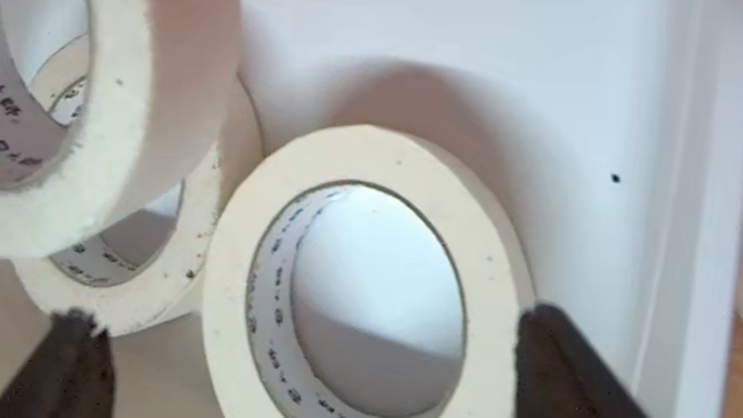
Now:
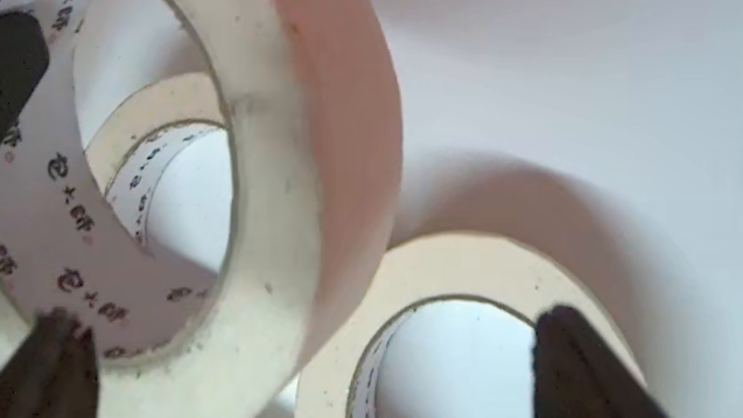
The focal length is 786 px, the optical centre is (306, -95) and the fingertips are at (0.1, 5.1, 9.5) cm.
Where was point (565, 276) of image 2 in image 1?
[441, 154]
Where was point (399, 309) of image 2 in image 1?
[292, 196]
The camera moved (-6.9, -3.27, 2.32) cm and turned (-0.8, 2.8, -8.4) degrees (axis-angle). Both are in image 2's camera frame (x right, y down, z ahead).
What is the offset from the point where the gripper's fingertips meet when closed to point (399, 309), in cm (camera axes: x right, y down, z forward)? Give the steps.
Same point in image 1: (292, 196)
Lens distortion: small
With the camera's turn undone = (292, 196) rotated by (0.8, -2.8, 8.4) degrees = (212, 177)
Disparity in x = 212 - 399 = -187 px
Pixels from centre = 212 - 306 = -94 px
Depth = (focal length * move right - pixels from centre * move ahead) / disparity = (786 * (-6.9) - (-94) * 2.32) / (-187) = (-5423.4 - (-218.08)) / (-187) = -5205.32 / (-187) = 27.8 cm
Right of the camera: about 3.3 cm
Down from the camera: about 13.4 cm
Offset = (right, down, depth) - fingertips = (3.3, 13.4, 27.8) - (0.1, 5.1, 9.5) = (3.2, 8.3, 18.3) cm
Is that point where the fingertips would close? no
